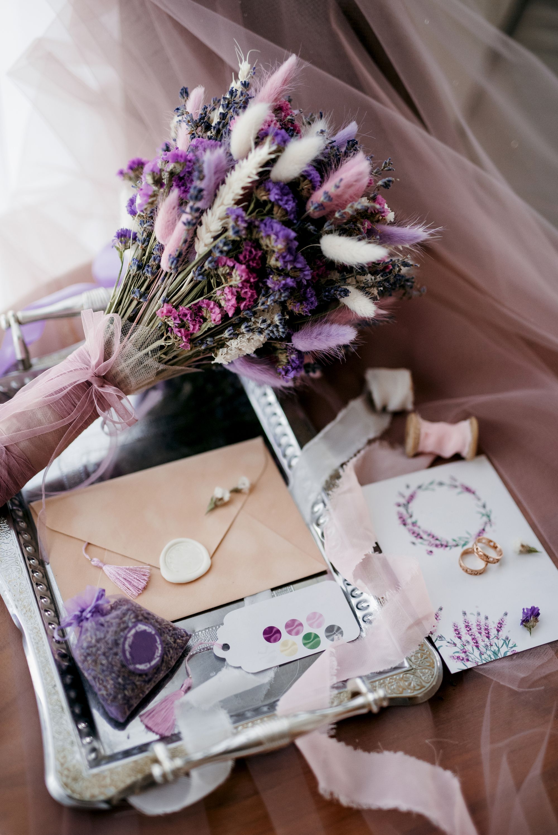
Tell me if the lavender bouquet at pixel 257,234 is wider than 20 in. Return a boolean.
false
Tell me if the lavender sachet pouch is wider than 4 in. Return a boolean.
false
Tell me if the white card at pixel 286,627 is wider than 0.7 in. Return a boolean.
true
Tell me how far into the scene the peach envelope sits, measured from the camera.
21.2 in
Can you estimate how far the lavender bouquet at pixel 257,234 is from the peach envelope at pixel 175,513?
8.3 in
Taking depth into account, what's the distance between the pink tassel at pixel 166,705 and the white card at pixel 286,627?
3.5 in
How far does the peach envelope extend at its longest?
7.2 in
